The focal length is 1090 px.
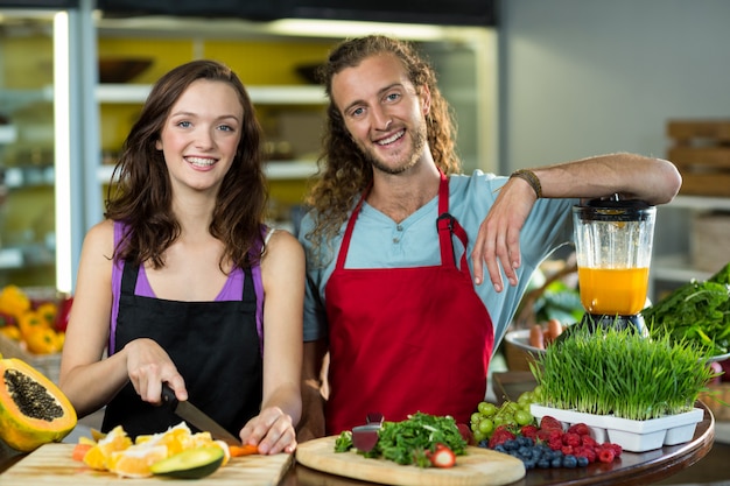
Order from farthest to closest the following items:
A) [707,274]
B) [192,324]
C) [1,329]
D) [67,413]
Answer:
[707,274] > [1,329] > [192,324] > [67,413]

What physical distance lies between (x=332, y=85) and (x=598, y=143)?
134 inches

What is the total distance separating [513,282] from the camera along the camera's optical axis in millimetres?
2174

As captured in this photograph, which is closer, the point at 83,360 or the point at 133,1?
the point at 83,360

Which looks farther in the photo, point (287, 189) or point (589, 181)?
point (287, 189)

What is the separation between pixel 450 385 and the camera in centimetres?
259

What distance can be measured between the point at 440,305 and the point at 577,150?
3.61 m

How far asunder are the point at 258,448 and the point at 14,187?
11.8 feet

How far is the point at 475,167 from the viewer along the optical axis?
6410 mm

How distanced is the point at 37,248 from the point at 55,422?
3.23m

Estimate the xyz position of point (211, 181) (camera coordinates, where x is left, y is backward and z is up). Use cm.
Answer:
(35, -248, 14)

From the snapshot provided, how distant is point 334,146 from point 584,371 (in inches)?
47.4

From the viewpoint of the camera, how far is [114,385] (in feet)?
7.43

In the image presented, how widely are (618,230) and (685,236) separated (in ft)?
11.4

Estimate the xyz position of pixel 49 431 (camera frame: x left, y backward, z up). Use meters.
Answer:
(0.58, -2.00, -0.35)

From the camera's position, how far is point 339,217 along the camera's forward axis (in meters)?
2.76

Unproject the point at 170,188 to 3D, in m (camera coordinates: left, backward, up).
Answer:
(0.47, -2.63, 0.13)

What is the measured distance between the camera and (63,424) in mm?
2043

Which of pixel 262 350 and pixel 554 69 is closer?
pixel 262 350

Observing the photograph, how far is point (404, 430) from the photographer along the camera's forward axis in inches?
71.3

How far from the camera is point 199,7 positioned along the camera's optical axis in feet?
16.9

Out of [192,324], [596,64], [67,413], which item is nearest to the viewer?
[67,413]

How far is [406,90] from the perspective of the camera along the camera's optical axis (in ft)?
8.93
